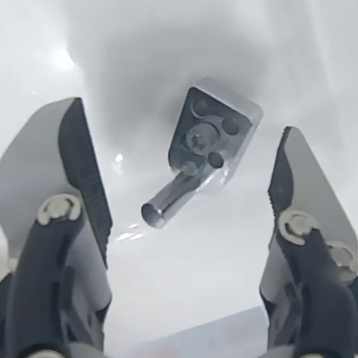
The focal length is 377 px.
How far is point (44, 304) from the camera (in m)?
0.07
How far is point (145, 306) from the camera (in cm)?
21.7
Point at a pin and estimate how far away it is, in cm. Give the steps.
Position in the image: (203, 153)
Endpoints: (169, 149), (231, 176)
Apparent size = sqrt((231 - 169)**2 + (176 - 149)**2) = 68 px
True size ~ 2.2 cm
Depth = focal length * true size / apparent size = 377 * 2.2 / 68 = 12.2 cm
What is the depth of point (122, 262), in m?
0.19
